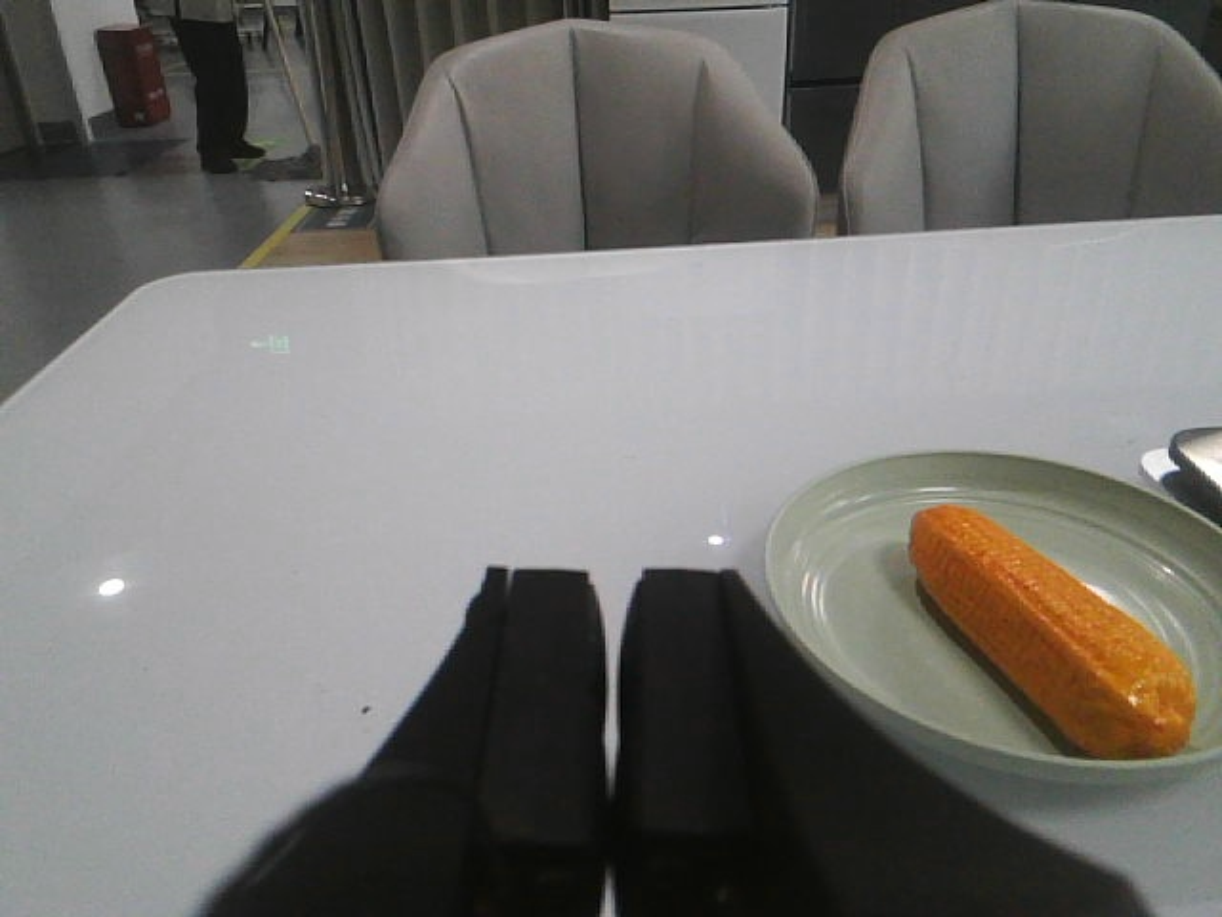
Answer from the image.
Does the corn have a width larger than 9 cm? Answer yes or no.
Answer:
No
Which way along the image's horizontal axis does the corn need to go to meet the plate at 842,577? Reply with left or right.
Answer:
Left
